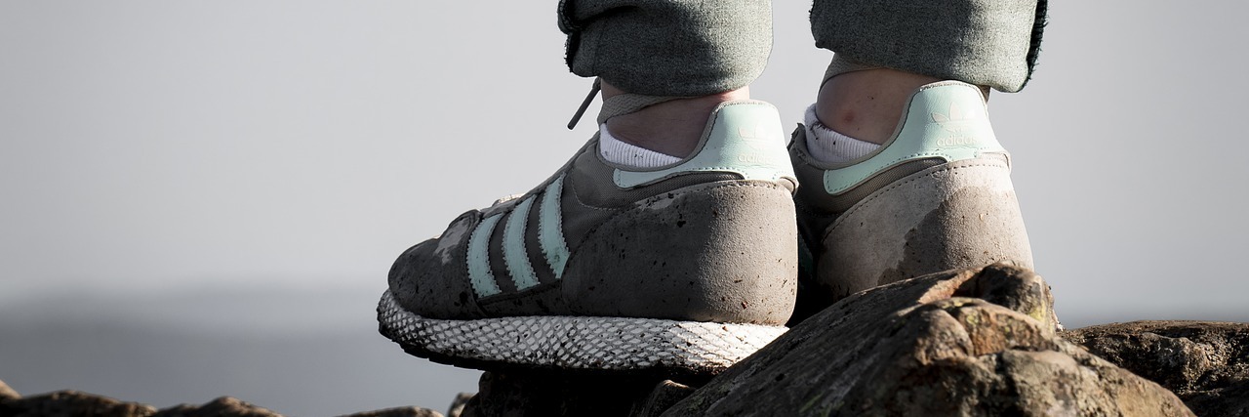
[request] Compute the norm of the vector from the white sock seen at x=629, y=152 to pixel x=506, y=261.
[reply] 4.4 inches
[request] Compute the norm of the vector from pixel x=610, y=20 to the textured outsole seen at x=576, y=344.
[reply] 7.8 inches
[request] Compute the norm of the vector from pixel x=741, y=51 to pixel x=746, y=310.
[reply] 6.5 inches
